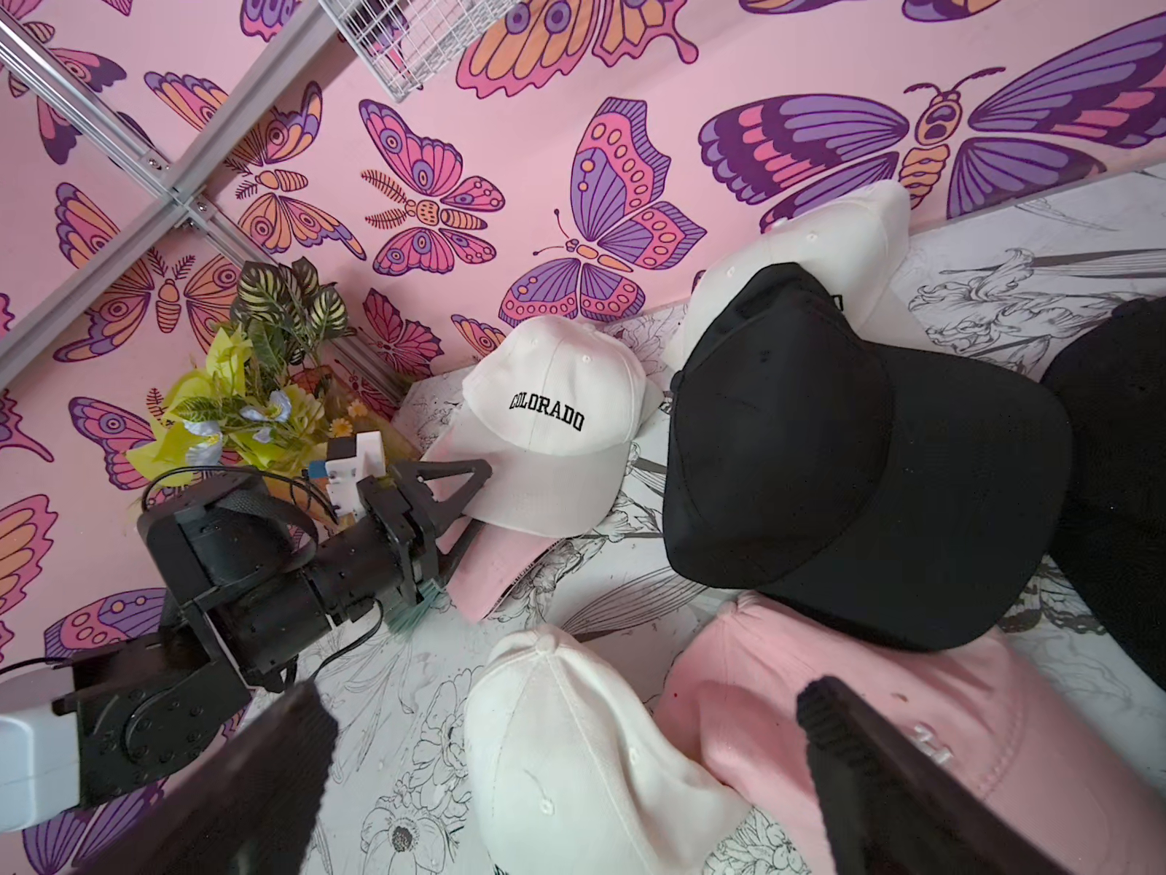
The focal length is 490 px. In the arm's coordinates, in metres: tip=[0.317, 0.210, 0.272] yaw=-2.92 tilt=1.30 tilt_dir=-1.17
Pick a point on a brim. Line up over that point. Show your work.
Brim: pixel (928, 566)
Spot straight below the gripper: (853, 866)
Offset right in the image ≈ 0.088 m
Offset up in the image ≈ 0.107 m
Image right, in the arm's axes = (cos(yaw), sin(yaw)) = (cos(-2.92), sin(-2.92)) = (-0.976, -0.220)
Image up, in the arm's axes = (-sin(yaw), cos(yaw)) = (0.220, -0.976)
Move = offset right × image right + offset up × image up = 0.088 × (-0.976, -0.220) + 0.107 × (0.220, -0.976) = (-0.062, -0.124) m
Target = tip + move = (0.317, 0.210) + (-0.062, -0.124) = (0.255, 0.086) m
Distance to move = √((-0.062)² + (-0.124)²) = 0.139 m
Lined up to begin with (within 0.02 m)? 0.139 ≥ 0.02, so no
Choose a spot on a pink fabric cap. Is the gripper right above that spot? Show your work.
Pink fabric cap: pixel (966, 700)
Spot straight below the gripper: (853, 866)
Offset right in the image ≈ 0.076 m
Offset up in the image ≈ 0.047 m
Image right, in the arm's axes = (cos(yaw), sin(yaw)) = (cos(-2.92), sin(-2.92)) = (-0.976, -0.220)
Image up, in the arm's axes = (-sin(yaw), cos(yaw)) = (0.220, -0.976)
Move = offset right × image right + offset up × image up = 0.076 × (-0.976, -0.220) + 0.047 × (0.220, -0.976) = (-0.064, -0.063) m
Target = tip + move = (0.317, 0.210) + (-0.064, -0.063) = (0.253, 0.147) m
Distance to move = √((-0.064)² + (-0.063)²) = 0.090 m
Lined up (within 0.02 m)? 0.090 ≥ 0.02, so no
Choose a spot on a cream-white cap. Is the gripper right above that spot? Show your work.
Cream-white cap: pixel (845, 241)
Spot straight below the gripper: (853, 866)
Offset right in the image ≈ 0.138 m
Offset up in the image ≈ 0.327 m
Image right, in the arm's axes = (cos(yaw), sin(yaw)) = (cos(-2.92), sin(-2.92)) = (-0.976, -0.220)
Image up, in the arm's axes = (-sin(yaw), cos(yaw)) = (0.220, -0.976)
Move = offset right × image right + offset up × image up = 0.138 × (-0.976, -0.220) + 0.327 × (0.220, -0.976) = (-0.063, -0.350) m
Target = tip + move = (0.317, 0.210) + (-0.063, -0.350) = (0.254, -0.140) m
Distance to move = √((-0.063)² + (-0.350)²) = 0.356 m
Lined up (within 0.02 m)? 0.356 ≥ 0.02, so no
